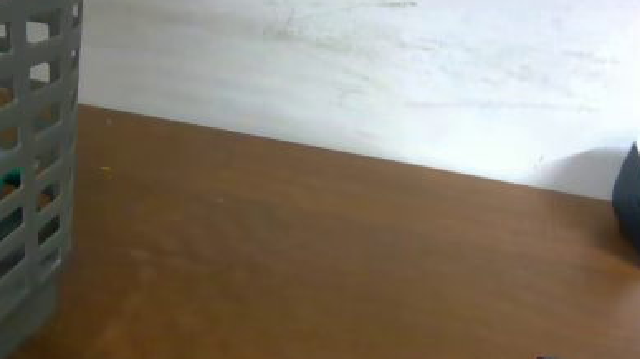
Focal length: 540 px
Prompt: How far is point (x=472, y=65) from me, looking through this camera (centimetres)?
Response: Maybe 58.3 cm.

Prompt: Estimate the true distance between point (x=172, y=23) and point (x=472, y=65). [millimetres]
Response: My estimate is 337 mm.

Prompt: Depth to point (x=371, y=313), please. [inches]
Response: It's 15.2 in away.

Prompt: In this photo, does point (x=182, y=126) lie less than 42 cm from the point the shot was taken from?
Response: No

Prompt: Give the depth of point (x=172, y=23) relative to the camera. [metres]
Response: The camera is 0.619 m from point (x=172, y=23).

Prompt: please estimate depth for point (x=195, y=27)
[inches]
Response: It's roughly 24.2 in from the lens.

